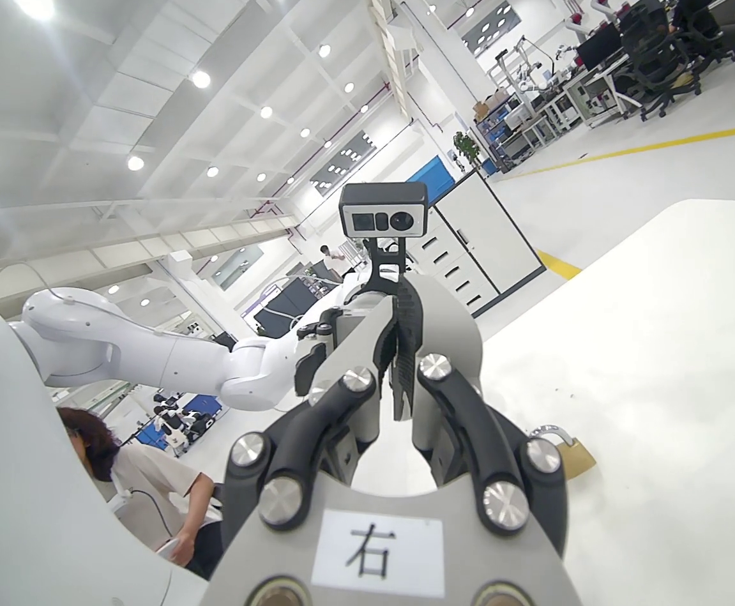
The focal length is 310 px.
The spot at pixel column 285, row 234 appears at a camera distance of 676 centimeters.
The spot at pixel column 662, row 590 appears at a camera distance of 16 centimeters.
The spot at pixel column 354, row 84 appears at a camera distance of 578 centimeters.
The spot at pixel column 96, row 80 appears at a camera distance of 279 centimeters.
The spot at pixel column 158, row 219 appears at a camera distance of 519 centimeters.
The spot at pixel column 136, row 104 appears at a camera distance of 332 centimeters.
